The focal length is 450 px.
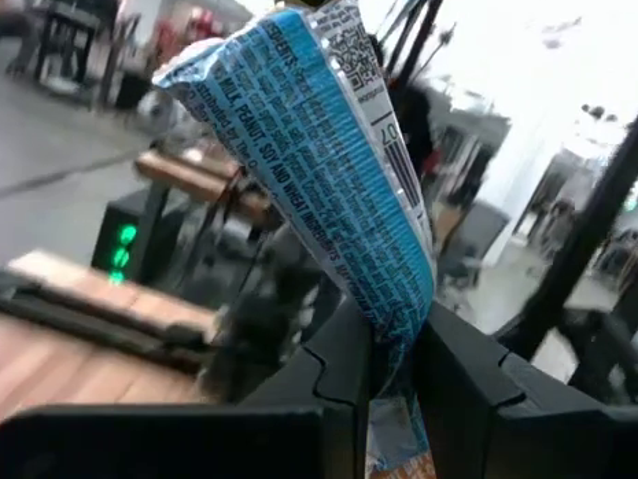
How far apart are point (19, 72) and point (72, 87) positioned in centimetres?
48.2

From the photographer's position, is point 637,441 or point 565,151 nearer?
point 637,441

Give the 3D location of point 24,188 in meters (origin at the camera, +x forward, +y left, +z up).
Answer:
(3.218, 2.012, 0.347)

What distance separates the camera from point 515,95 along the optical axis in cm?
406.0

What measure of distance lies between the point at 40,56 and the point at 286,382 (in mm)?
5991

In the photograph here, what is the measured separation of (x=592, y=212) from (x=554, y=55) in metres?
4.105

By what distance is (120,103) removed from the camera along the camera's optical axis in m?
5.094

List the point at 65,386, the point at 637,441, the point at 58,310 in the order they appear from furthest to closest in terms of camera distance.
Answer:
the point at 58,310, the point at 65,386, the point at 637,441

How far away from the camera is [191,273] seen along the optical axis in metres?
2.432

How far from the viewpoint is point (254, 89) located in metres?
0.073

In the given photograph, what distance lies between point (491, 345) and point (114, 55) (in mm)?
5723

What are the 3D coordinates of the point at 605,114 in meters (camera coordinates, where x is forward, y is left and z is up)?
(3.891, -2.670, 1.164)

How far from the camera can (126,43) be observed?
4919mm

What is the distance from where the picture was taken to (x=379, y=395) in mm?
97

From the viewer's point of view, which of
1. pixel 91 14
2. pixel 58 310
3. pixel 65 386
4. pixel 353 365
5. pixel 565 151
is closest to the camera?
pixel 353 365

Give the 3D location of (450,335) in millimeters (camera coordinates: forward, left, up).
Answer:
(79, -24, -18)

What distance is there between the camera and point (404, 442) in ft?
0.335

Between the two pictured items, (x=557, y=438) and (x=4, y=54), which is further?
(x=4, y=54)

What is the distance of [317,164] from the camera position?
0.255ft

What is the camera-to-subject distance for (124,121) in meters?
5.135

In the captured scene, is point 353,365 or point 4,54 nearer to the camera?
point 353,365

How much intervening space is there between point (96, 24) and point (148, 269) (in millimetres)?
3914

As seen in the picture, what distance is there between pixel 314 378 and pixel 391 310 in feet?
0.094
